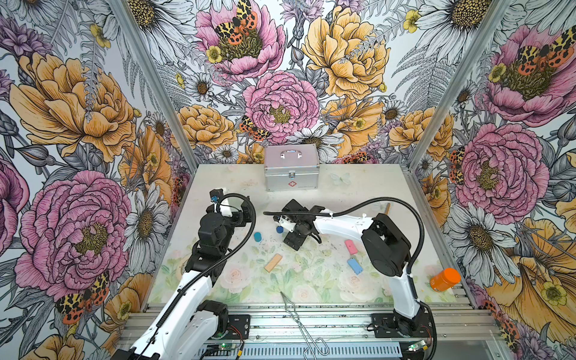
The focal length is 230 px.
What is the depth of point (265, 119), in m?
1.052
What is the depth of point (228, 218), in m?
0.675
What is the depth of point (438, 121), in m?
1.038
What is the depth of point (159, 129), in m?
0.940
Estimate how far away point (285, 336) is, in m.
0.742
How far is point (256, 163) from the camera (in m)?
1.254
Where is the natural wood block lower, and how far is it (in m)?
(271, 264), 0.876 m
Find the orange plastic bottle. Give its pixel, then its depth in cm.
(445, 279), 76.7 cm
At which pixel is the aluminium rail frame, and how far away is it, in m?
(454, 324), 0.784 m
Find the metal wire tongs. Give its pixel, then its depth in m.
(319, 343), 0.725 m
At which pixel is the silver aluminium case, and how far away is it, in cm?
(290, 168), 103.5 cm
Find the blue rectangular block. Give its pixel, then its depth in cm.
(358, 271), 85.6 cm
